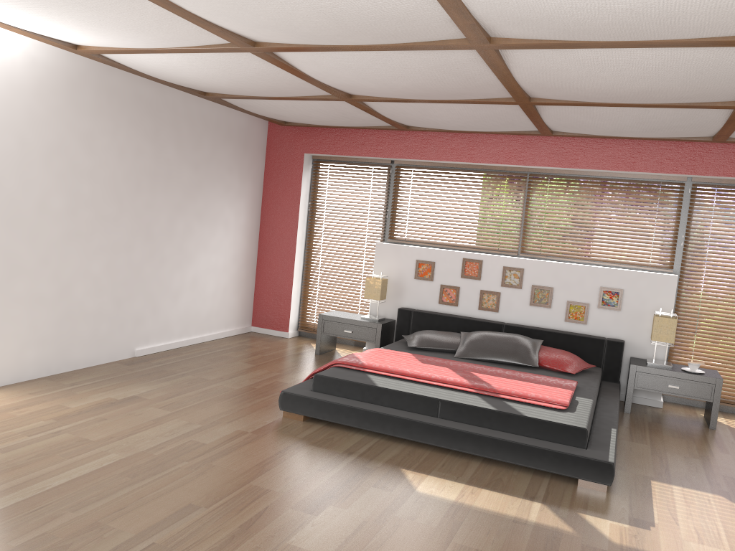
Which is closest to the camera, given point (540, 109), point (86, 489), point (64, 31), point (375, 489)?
point (86, 489)

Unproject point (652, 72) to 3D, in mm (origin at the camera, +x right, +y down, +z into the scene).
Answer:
(1495, -1069, 3344)

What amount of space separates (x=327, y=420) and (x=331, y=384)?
10.1 inches

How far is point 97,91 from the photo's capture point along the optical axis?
16.3ft

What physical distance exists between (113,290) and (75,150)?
120 cm

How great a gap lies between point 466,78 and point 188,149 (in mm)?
3133

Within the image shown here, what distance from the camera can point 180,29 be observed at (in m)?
3.50

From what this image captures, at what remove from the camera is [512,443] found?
12.5 ft

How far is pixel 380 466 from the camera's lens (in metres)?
3.70

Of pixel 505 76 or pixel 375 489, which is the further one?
pixel 505 76

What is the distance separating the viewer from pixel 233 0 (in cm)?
284

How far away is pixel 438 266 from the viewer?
648 cm

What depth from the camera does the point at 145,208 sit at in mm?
5618

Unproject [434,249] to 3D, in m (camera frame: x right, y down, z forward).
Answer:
(0.68, -0.27, 6.49)

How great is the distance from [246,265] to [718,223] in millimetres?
4804

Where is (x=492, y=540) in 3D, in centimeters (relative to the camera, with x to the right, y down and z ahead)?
(58, 123, 294)

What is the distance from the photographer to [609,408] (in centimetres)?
480

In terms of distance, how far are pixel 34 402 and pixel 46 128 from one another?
1.94 metres

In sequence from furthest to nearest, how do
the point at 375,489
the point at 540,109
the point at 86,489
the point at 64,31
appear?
the point at 540,109 → the point at 64,31 → the point at 375,489 → the point at 86,489

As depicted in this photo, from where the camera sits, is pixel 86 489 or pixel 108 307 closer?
pixel 86 489

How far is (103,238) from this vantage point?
17.1ft

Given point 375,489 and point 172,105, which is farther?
point 172,105

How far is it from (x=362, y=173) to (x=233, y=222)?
4.96 feet
